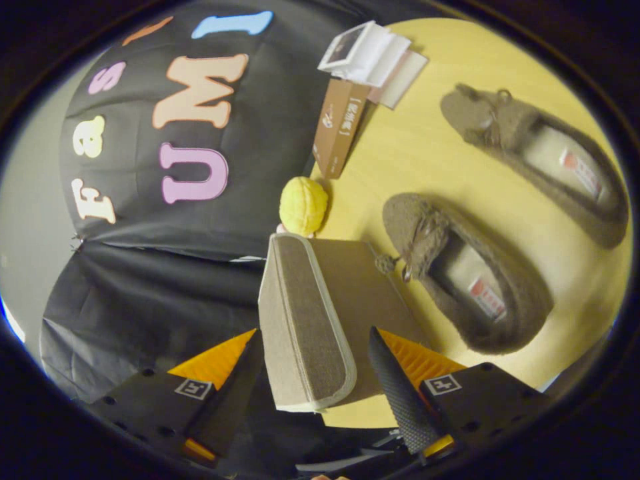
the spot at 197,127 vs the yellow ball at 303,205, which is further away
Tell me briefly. That's the spot at 197,127.
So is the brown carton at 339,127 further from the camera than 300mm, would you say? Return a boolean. True
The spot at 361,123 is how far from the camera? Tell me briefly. Looks like 455mm.
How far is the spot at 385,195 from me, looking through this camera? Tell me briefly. About 362mm.
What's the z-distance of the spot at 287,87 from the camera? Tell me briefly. It's 626mm away.
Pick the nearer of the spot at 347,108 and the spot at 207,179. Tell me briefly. The spot at 347,108 is closer.
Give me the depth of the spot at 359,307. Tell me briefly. It's 237mm away.
